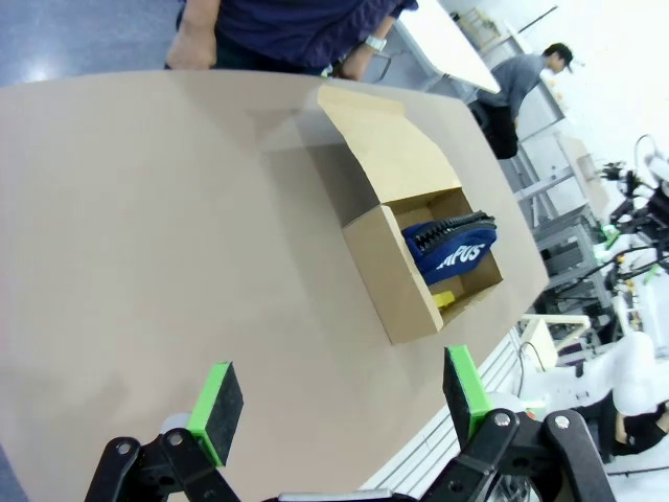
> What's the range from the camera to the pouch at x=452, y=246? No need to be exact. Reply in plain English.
Looking through the camera, the pouch at x=452, y=246 is about 49 centimetres away.
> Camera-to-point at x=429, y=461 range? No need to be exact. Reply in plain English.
The point at x=429, y=461 sits 67 centimetres from the camera.
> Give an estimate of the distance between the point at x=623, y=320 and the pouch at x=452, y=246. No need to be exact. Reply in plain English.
The direct distance between the point at x=623, y=320 and the pouch at x=452, y=246 works out to 225 centimetres.
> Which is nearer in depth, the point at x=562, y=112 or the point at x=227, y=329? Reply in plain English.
For the point at x=562, y=112 versus the point at x=227, y=329, closer to the camera is the point at x=227, y=329.
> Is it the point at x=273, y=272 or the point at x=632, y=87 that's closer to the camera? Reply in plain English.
When the point at x=273, y=272 and the point at x=632, y=87 are compared by distance to the camera, the closer is the point at x=273, y=272.
